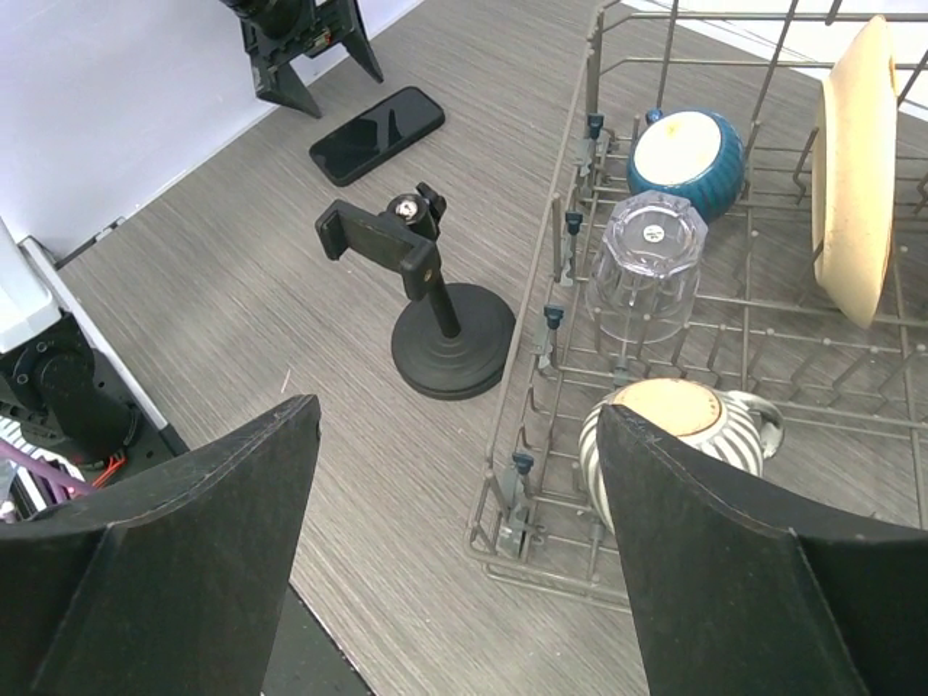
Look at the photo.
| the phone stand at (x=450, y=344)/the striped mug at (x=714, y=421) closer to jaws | the striped mug |
